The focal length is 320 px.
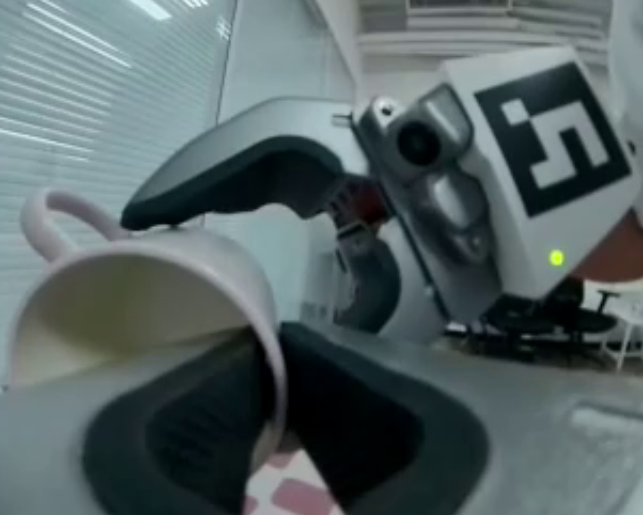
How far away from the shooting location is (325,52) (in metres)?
1.810

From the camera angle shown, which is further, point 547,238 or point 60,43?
point 60,43

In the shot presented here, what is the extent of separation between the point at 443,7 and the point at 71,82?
9.570 feet

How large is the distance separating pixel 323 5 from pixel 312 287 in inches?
74.87

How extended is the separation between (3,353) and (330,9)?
2314 mm

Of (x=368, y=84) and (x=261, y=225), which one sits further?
(x=368, y=84)

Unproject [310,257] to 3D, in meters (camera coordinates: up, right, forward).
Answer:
(-0.001, -0.069, 2.187)

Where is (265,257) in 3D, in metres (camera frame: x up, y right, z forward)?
(-0.004, -0.250, 1.476)

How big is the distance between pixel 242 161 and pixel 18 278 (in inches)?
23.90

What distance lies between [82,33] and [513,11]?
126.36 inches

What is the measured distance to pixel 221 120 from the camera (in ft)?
2.987

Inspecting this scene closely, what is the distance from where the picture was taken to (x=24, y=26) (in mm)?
302

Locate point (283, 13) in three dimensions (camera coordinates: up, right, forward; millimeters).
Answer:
(1081, -139, 1164)

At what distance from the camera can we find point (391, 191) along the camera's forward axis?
0.435ft

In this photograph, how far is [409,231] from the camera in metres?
0.133

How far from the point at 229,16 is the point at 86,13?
0.548 m

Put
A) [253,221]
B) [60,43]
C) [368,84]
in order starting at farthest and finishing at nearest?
[368,84]
[253,221]
[60,43]

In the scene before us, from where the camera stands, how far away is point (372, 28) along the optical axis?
105.29 inches

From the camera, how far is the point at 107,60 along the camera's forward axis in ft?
1.595

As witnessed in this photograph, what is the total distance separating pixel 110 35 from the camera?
0.466 m

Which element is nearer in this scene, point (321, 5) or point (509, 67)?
point (509, 67)

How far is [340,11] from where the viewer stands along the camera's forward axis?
192.4 centimetres

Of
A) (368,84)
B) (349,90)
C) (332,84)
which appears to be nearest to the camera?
(332,84)
